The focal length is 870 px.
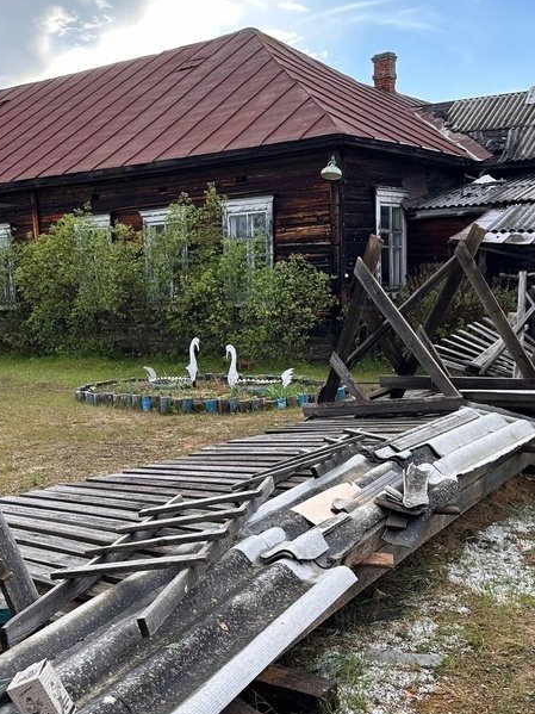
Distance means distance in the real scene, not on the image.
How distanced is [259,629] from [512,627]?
1.75 m

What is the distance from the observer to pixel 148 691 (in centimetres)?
266

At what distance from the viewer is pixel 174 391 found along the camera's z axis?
1188 centimetres

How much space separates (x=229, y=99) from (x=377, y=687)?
15.0 meters

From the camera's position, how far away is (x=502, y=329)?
7.67 metres

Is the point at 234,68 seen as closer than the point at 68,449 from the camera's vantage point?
No

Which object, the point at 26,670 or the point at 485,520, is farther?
the point at 485,520

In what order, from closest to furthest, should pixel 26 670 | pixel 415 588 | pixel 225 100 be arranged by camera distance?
pixel 26 670 → pixel 415 588 → pixel 225 100

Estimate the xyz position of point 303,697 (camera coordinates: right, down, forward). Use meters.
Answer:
(0.14, 1.35, 3.36)

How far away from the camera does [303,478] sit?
15.7 feet

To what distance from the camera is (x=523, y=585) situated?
484 cm

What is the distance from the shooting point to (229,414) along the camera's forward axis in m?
10.5

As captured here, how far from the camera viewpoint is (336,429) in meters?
6.41

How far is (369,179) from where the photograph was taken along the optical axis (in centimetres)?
1551

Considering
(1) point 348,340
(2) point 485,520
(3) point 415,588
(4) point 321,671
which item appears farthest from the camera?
(1) point 348,340

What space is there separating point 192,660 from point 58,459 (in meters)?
5.34

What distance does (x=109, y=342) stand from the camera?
16.6m

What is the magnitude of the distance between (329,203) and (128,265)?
3891 millimetres

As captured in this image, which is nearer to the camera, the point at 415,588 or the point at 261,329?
the point at 415,588

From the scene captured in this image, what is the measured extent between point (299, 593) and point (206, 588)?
364 mm

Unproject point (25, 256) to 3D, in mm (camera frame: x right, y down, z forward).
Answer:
(-4857, -1998, 17415)

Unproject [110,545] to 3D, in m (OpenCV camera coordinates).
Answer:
(-0.69, 0.83, 3.74)

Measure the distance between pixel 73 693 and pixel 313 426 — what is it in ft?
14.3
